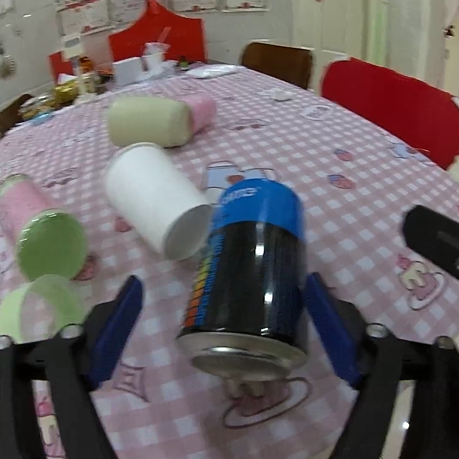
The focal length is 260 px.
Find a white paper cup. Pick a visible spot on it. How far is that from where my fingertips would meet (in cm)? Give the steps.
Where the fingertips would meet: pixel (221, 277), depth ~ 13.1 cm
White paper cup: pixel (145, 187), depth ~ 19.0 cm
Forward = object depth - fingertip depth = 19.0 - 13.1 = 5.9 cm
Right of the fingertips ~ -5.7 cm
Down from the fingertips ~ -5.1 cm
Distance = sqrt(forward**2 + right**2 + down**2) = sqrt(5.9**2 + (-5.7)**2 + (-5.1)**2) = 9.7 cm
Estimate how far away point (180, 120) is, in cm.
32.4
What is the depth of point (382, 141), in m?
0.345
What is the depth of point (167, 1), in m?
0.955
